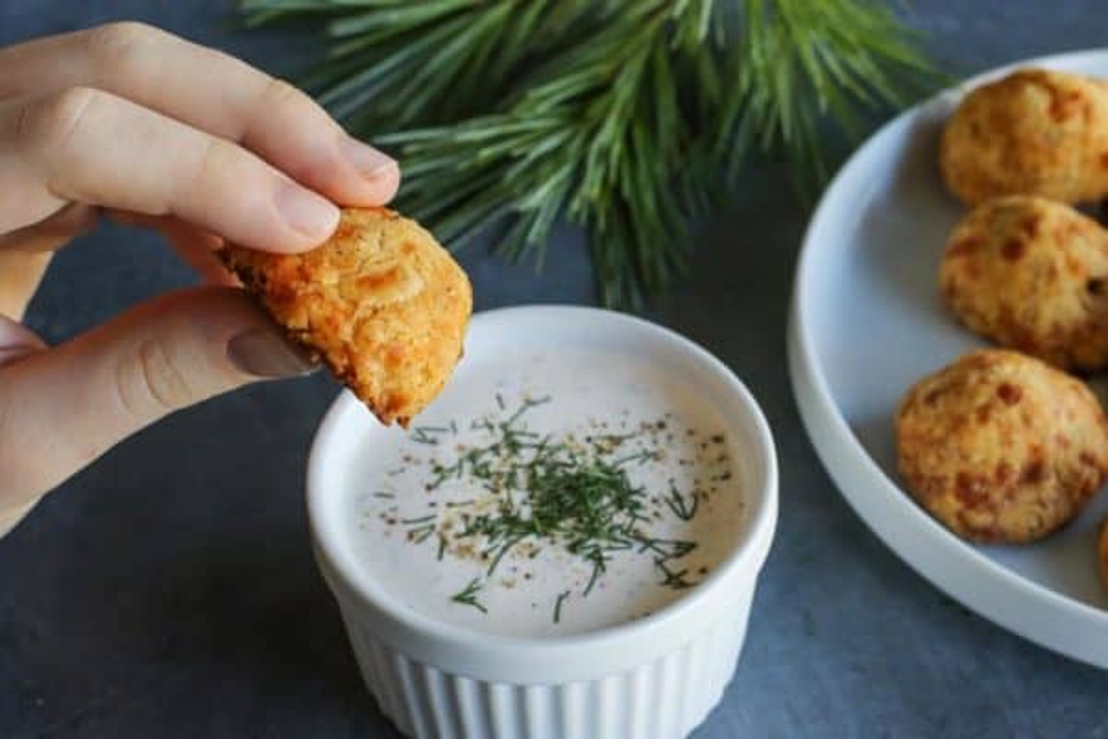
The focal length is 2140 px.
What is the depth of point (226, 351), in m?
0.328
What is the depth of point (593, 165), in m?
0.447
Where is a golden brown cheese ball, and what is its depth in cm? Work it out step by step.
Pixel: (370, 307)
Edge pixels: (229, 246), (457, 361)
Apparent size = sqrt((457 - 229)^2 + (361 - 246)^2) = 255 px
Real size ≈ 3.8 cm
Depth = focal length * real size / apparent size = 2140 * 3.8 / 255 = 31.9 cm
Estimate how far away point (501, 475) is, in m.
0.361
